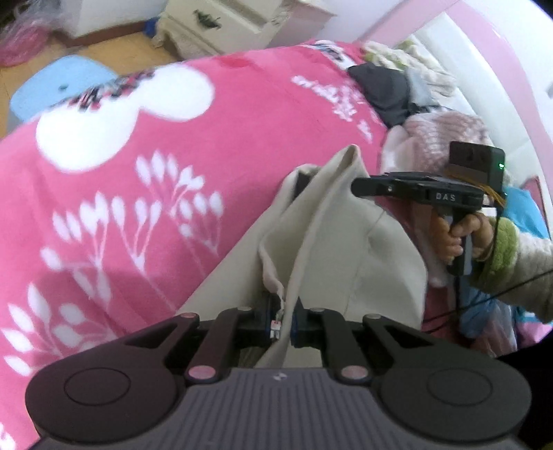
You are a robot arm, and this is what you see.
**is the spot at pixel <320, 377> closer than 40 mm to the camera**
no

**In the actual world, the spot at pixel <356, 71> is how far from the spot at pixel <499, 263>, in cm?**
49.9 cm

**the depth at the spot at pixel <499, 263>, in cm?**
26.9 cm

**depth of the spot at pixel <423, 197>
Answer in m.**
0.223 m

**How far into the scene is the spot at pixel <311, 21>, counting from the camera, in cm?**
72.6 cm

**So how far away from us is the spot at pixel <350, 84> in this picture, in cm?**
49.0 cm

